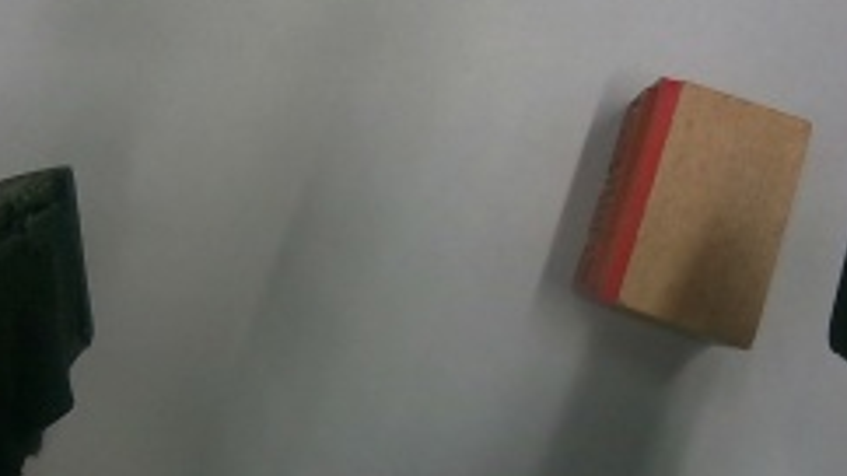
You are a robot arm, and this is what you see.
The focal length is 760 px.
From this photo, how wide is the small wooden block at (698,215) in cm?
approx. 2.6 centimeters
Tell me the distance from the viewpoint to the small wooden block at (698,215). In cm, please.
approx. 10.9 centimeters
